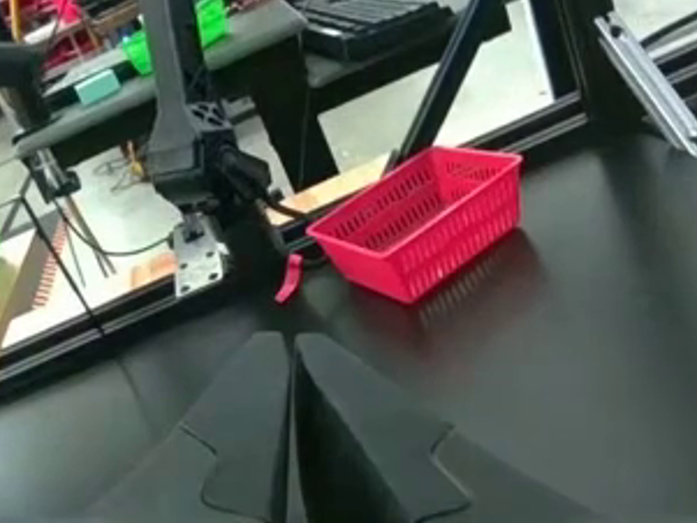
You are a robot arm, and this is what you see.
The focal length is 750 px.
The surface at (554, 33) is how far from the camera? Measure in cm. Digits only.
75.3
The surface at (556, 1) is how far from the camera? Measure in cm. Digits only.
69.1
The surface at (593, 209) is how far from the camera? Measure in cm. Digits only.
63.2
The surface at (47, 96) is how far from the camera? Measure in cm. Digits only.
109.9
The surface at (607, 24) is how far from the camera? Measure in cm. Digits only.
69.4
The surface at (297, 156) is how far from the camera? Measure in cm. Digits only.
110.3
the camera and the surface at (17, 507) less than 25 cm apart? Yes or no?
No.
